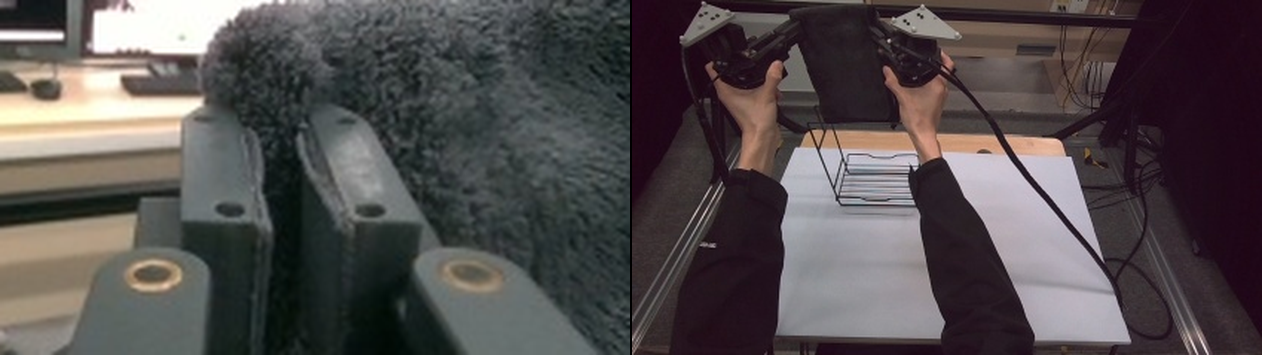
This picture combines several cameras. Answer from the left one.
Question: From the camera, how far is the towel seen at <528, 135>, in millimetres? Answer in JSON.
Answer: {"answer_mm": 161}

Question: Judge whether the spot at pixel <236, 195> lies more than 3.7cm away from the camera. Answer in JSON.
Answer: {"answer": true}

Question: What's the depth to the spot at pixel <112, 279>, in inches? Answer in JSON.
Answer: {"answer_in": 2.8}

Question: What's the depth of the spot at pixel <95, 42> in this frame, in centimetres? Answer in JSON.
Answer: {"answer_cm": 163.0}

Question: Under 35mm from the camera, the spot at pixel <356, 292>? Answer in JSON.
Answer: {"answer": false}

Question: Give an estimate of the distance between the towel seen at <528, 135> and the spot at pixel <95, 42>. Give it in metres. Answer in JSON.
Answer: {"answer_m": 1.600}

